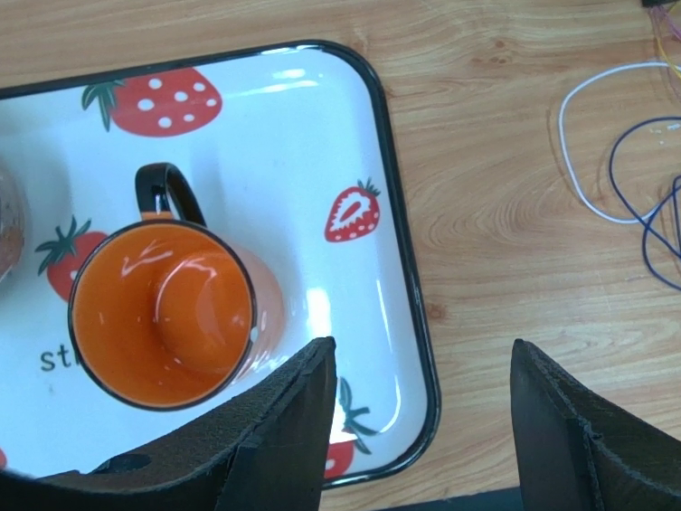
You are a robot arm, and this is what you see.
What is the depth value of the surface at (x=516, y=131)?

367 millimeters

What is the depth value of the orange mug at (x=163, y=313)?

368 millimeters

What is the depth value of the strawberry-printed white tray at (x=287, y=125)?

376 millimeters

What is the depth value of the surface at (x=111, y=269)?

305 millimeters

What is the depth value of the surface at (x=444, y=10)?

378 millimeters

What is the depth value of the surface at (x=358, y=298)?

363 millimeters

